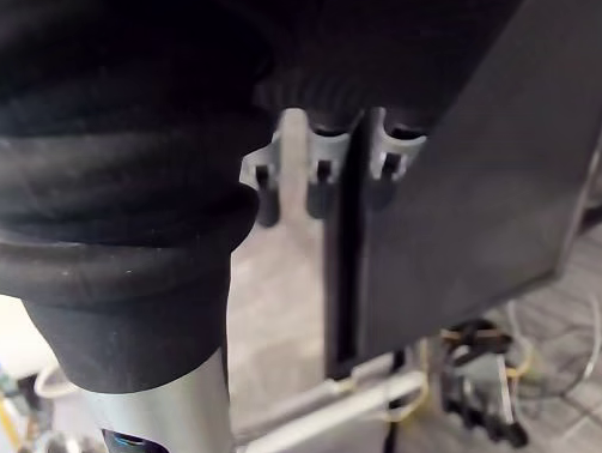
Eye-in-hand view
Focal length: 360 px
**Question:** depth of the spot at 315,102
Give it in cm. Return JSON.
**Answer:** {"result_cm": 7.3}

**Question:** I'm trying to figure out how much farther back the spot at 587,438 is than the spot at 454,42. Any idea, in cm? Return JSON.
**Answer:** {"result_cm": 69.8}

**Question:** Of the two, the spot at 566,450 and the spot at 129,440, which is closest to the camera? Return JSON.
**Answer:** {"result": "spot at 129,440"}

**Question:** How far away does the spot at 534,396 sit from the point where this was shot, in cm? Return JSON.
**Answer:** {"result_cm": 85.2}

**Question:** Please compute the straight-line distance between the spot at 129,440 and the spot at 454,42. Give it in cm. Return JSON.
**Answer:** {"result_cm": 9.6}

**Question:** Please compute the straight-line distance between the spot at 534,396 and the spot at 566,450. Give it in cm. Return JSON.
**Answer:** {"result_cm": 13.3}

